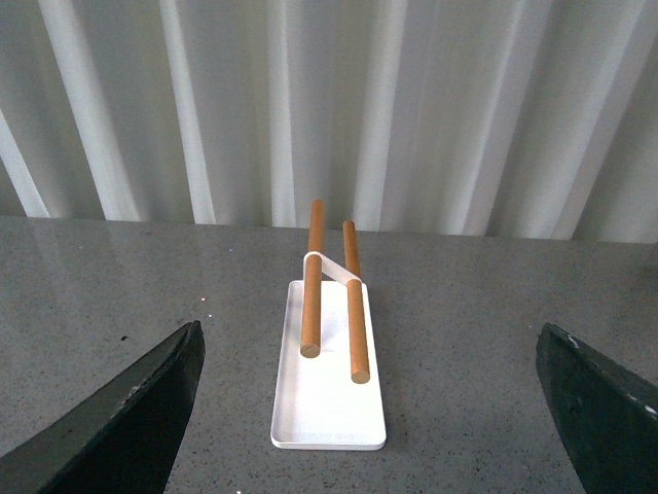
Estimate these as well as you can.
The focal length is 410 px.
Is 60 centimeters more than the distance from the fingertips to the white tray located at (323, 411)? Yes or no?
Yes.
